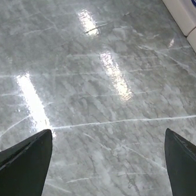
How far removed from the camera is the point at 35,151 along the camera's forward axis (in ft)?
0.392

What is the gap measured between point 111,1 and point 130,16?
0.039 metres

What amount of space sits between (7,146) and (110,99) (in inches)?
6.43

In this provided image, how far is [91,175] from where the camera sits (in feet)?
1.051

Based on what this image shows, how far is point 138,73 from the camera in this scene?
0.344 m

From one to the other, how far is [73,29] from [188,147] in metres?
0.304

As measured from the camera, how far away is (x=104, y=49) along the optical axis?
0.356 m

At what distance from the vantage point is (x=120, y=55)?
0.352 m

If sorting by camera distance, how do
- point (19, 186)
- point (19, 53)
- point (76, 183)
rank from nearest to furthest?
point (19, 186), point (76, 183), point (19, 53)

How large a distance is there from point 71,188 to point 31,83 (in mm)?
165

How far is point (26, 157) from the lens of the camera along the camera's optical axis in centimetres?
10.9

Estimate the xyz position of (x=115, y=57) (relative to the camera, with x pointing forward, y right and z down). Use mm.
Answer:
(352, 26, -61)

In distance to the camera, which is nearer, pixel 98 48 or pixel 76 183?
pixel 76 183

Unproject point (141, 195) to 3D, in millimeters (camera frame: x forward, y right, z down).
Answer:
(309, 60, 133)

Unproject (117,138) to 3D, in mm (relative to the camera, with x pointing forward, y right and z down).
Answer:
(327, 28, 57)

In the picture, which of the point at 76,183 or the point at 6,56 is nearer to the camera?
the point at 76,183

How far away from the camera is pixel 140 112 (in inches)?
13.05

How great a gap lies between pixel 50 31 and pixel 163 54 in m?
0.177

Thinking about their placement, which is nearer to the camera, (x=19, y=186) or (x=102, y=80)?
(x=19, y=186)

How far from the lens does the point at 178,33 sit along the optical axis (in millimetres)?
351

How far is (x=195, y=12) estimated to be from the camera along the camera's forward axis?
32.7 centimetres

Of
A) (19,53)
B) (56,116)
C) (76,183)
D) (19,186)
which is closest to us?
(19,186)

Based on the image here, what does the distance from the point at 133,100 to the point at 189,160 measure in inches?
9.61
